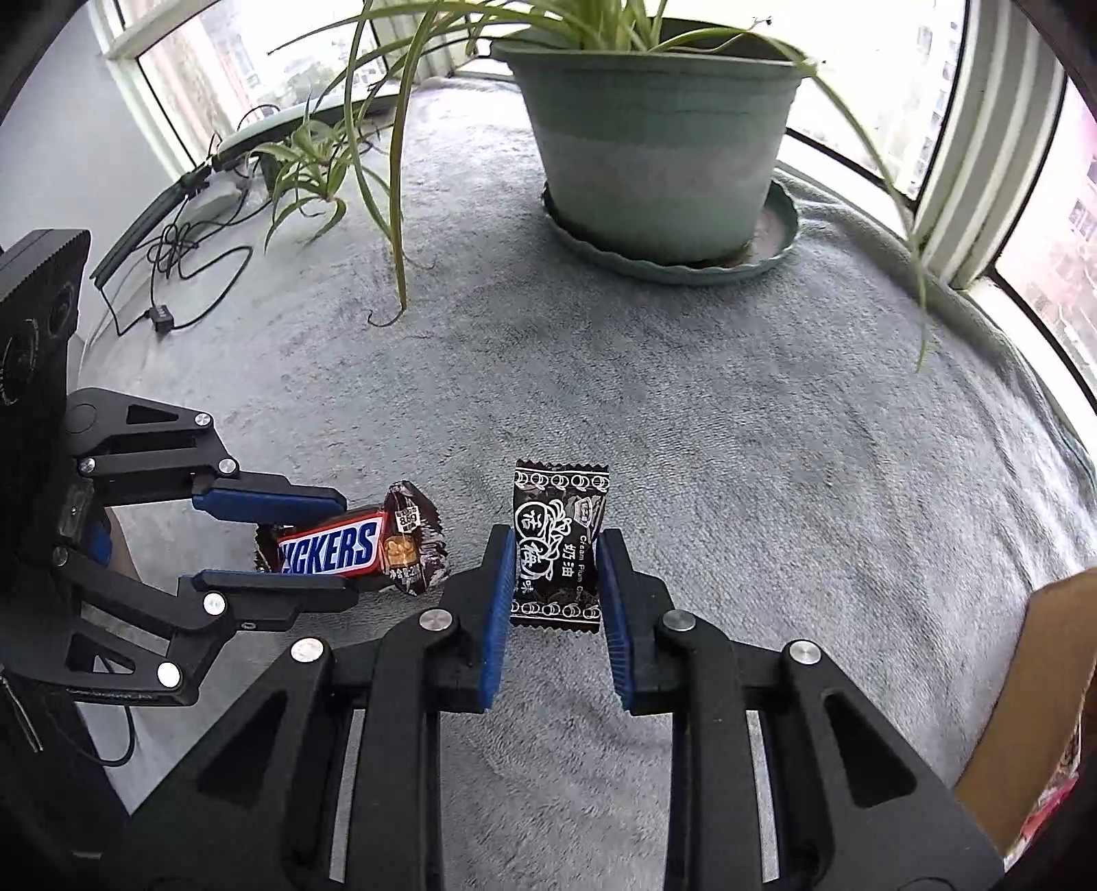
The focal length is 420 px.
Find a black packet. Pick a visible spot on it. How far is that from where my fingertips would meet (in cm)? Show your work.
Where the fingertips would meet: at (554, 549), depth ≈ 12.9 cm
Black packet: at (557, 499), depth ≈ 12.4 cm
Ahead = object depth − fingertip depth = 12.4 − 12.9 = -0.5 cm
Right of the fingertips ≈ 0.1 cm
Down from the fingertips ≈ -1.7 cm
Distance = √(ahead² + right² + down²) = √((-0.5)² + 0.1² + (-1.7)²) = 1.8 cm
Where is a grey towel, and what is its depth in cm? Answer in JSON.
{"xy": [862, 506], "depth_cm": 13.1}
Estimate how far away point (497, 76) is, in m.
0.406
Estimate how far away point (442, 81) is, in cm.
46.0
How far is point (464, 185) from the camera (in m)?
0.270
